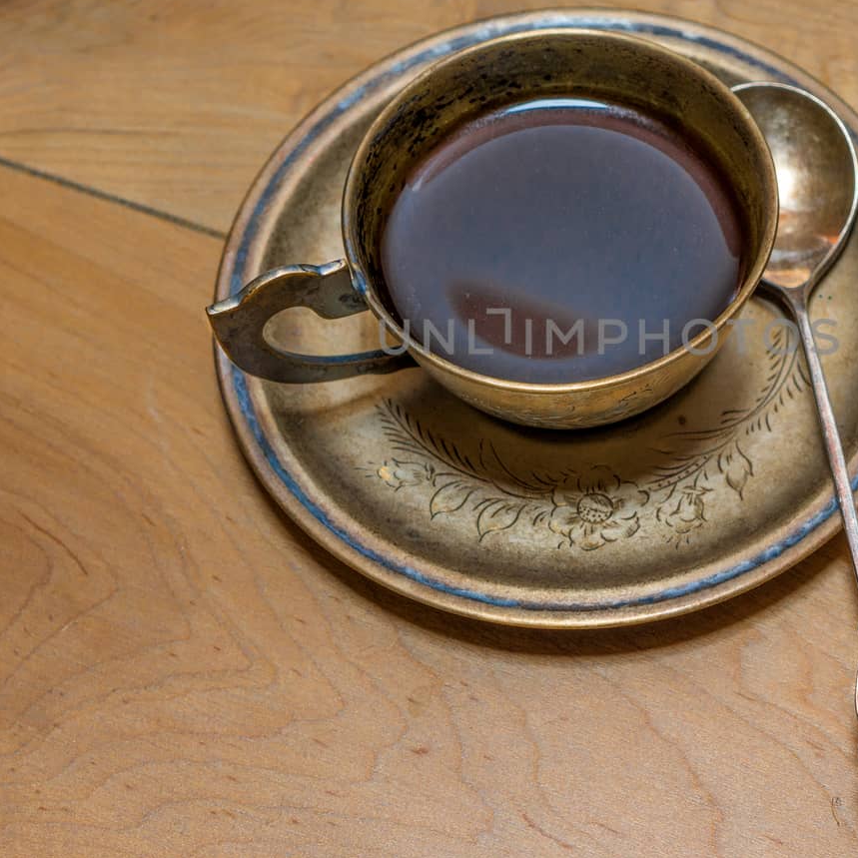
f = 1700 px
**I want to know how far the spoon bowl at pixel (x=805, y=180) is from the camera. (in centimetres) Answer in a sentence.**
I'd estimate 27.9 cm.

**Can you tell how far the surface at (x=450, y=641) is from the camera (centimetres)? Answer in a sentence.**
It's 26.5 cm away.

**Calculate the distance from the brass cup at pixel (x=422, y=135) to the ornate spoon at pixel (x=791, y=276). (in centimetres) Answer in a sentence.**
The distance is about 6.3 cm.

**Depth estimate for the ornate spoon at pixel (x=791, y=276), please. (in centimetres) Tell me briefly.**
About 27.2 cm from the camera.

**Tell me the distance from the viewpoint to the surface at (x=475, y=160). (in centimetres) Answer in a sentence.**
The surface at (x=475, y=160) sits about 27.3 cm away.

